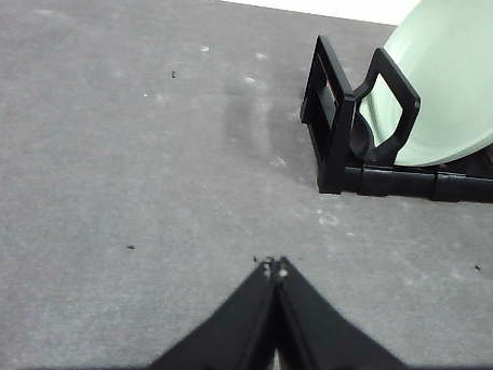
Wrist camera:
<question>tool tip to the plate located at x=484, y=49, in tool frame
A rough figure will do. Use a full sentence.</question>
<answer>I can touch the plate located at x=484, y=49 with my fingertips by moving 6 in right, 1 in up and 11 in forward.</answer>
